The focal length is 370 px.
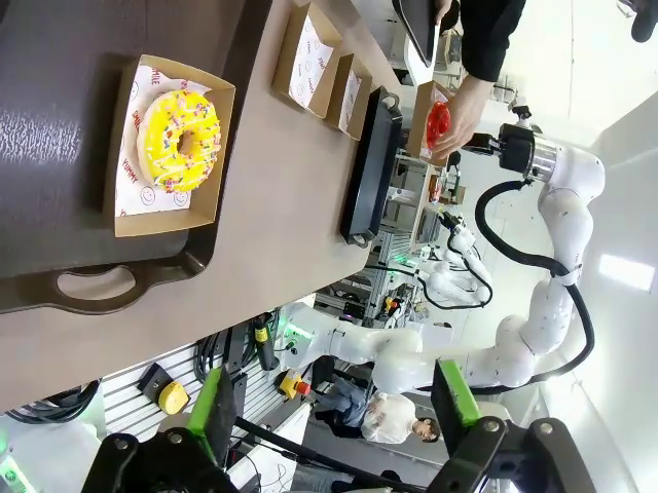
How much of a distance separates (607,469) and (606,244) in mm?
2187

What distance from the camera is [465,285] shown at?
291.1cm

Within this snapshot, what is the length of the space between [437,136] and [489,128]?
4.17 m

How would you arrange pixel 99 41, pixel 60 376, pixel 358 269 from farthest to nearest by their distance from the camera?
pixel 358 269, pixel 60 376, pixel 99 41

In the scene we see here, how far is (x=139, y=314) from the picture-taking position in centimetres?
35.0

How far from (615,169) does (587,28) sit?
2119 millimetres

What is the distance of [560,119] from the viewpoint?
388.5cm

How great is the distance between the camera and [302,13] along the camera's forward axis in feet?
1.42

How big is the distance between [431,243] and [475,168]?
205.0 centimetres

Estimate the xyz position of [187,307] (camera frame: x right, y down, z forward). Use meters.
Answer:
(-0.169, 0.067, 0.424)

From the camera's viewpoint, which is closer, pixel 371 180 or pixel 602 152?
pixel 371 180

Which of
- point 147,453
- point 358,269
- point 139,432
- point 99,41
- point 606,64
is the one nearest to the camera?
point 147,453

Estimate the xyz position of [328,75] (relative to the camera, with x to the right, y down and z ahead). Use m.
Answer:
(0.000, -0.289, 0.566)

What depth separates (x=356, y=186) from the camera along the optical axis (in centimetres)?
84.3

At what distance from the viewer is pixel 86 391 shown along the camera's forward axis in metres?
0.42

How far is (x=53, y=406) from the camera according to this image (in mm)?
357

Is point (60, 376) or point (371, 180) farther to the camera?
point (371, 180)

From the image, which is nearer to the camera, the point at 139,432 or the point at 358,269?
the point at 139,432

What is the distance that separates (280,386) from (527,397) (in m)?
3.92

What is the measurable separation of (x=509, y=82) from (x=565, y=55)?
919 mm

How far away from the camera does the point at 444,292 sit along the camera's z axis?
279.6cm

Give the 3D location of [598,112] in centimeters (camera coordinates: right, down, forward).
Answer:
(340.9, -175.6, 358.2)

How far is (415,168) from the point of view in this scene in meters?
3.11
